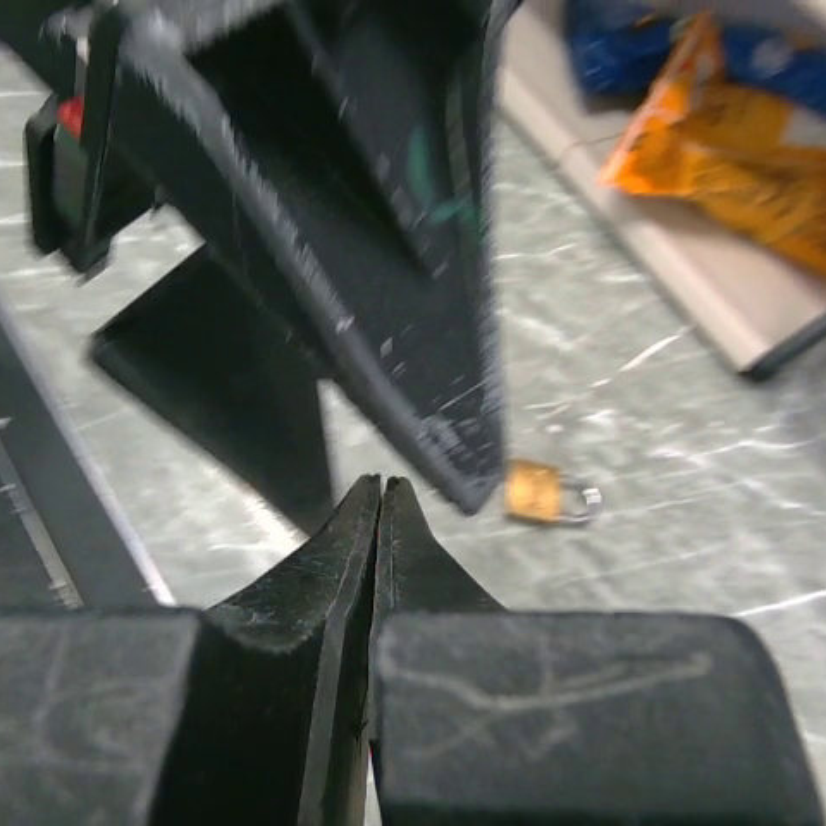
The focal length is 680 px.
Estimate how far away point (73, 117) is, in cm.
11.1
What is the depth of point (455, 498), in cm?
11.6
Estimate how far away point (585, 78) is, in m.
0.578
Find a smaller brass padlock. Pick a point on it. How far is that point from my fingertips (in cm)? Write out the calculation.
Where the fingertips would meet: at (382, 493), depth ≈ 14.9 cm
Smaller brass padlock: at (537, 489), depth ≈ 41.4 cm
Ahead = object depth − fingertip depth = 41.4 − 14.9 = 26.5 cm
Right of the fingertips ≈ 8.6 cm
Down from the fingertips ≈ 3.0 cm
Total distance = √(ahead² + right² + down²) = √(26.5² + 8.6² + 3.0²) = 28.0 cm
